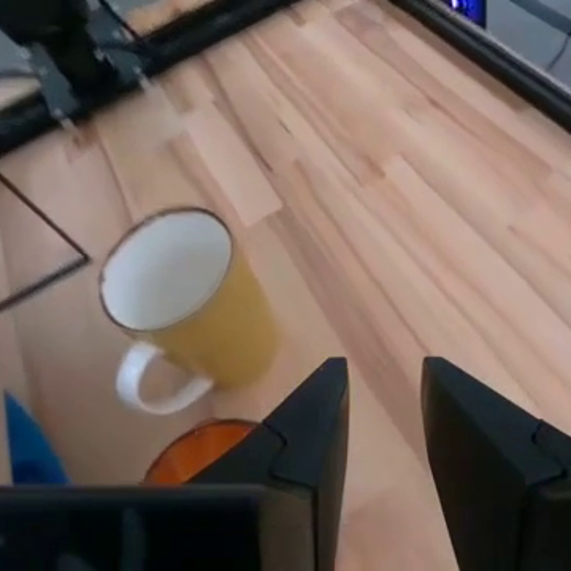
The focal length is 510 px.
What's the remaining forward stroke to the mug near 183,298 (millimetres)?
approximately 206 millimetres
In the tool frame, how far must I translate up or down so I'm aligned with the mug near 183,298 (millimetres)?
down by 64 millimetres
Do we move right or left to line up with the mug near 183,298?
left
